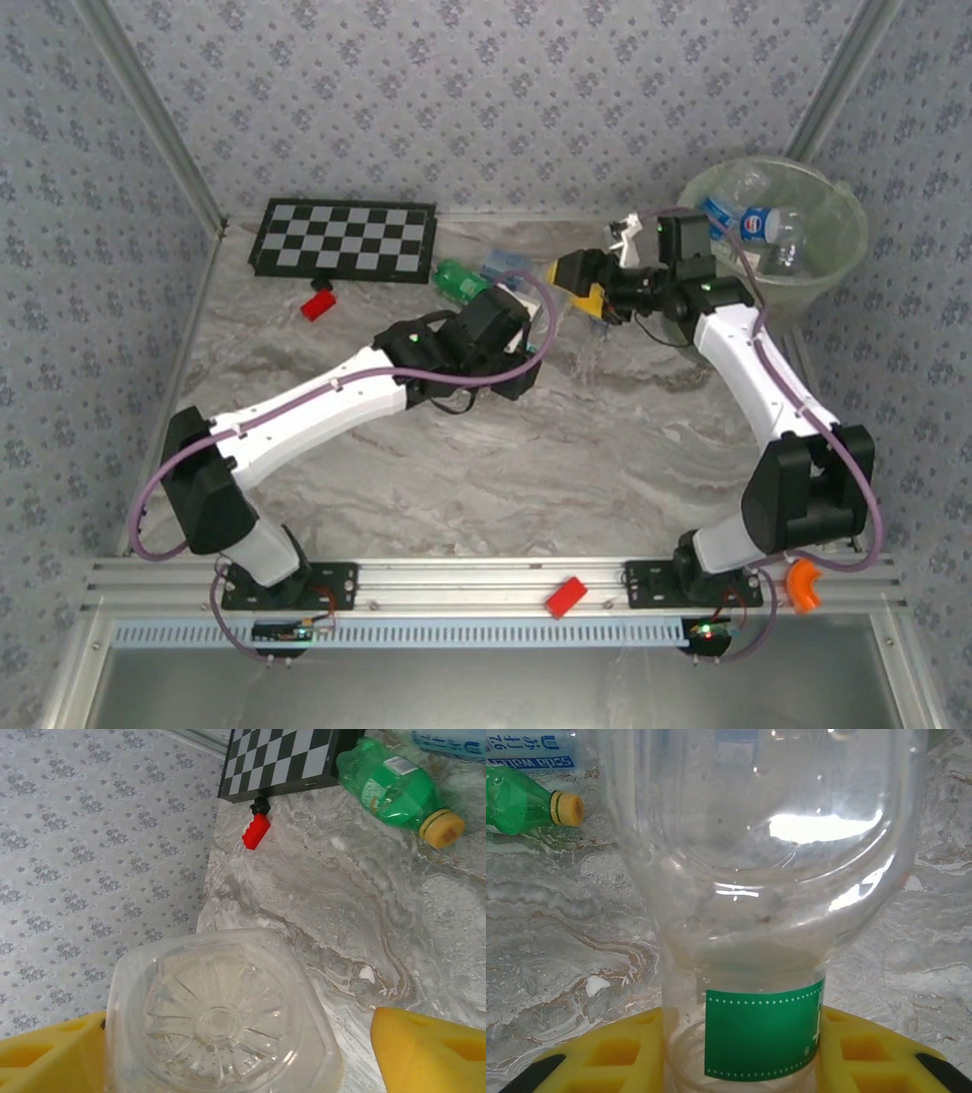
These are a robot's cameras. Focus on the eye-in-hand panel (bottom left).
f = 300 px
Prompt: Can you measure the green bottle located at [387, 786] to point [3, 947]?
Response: ~30.5 inches

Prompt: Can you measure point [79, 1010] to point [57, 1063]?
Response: ~31.2 inches

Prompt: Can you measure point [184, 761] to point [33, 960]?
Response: ~23.8 inches

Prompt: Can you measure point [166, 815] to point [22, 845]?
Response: ~12.7 inches

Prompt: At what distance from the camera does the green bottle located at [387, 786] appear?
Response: ~11.2 inches

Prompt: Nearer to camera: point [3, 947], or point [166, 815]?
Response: point [3, 947]

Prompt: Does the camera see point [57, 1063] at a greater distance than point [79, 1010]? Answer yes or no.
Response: no

